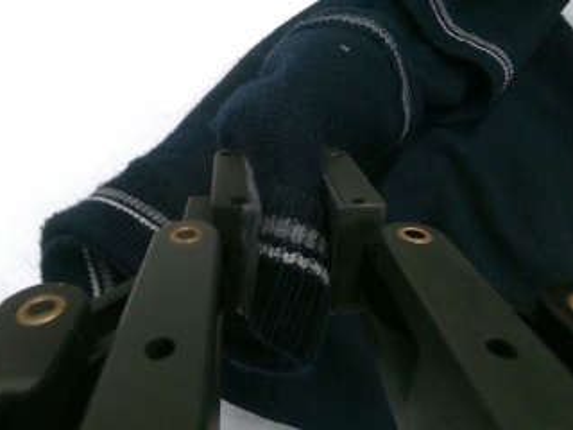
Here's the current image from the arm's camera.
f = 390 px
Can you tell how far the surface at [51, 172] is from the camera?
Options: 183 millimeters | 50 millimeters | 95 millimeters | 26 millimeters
183 millimeters
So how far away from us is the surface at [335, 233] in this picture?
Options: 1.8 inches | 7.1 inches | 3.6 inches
3.6 inches
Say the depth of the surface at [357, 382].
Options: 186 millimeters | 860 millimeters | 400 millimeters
186 millimeters
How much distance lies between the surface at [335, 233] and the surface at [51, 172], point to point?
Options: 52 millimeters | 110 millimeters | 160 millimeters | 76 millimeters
160 millimeters
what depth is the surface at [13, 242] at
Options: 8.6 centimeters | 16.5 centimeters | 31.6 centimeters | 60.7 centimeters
16.5 centimeters
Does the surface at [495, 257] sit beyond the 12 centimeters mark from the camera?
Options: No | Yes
Yes
